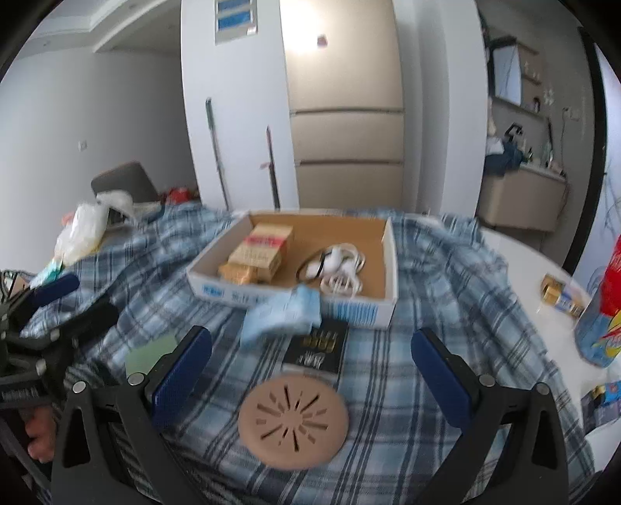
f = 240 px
I'm trying to figure out how much farther back the spot at pixel column 185, row 420 is than the spot at pixel column 414, row 451. Any idea? Report lengths in m. Leave out the unit.
0.028
I'm trying to figure out how much farther back the spot at pixel column 196, row 244 is than the spot at pixel column 416, row 374. Any idea? Report lengths in m. Leave out the unit.
0.215
I'm trying to figure out how much farther back the spot at pixel column 190, row 165 is than the blue tissue pack at column 281, row 317. Any idea? Report lengths in m. Leave out the unit.
2.997
I'm trying to figure out how much farther back the spot at pixel column 193, row 85 is than the spot at pixel column 409, row 352. Any idea? Report lengths in m. Leave out the unit.
1.075
Measure how far the spot at pixel column 196, row 244 and the blue tissue pack at column 281, row 317 are from each other. Report lengths in m. Leave out the unit.
0.280
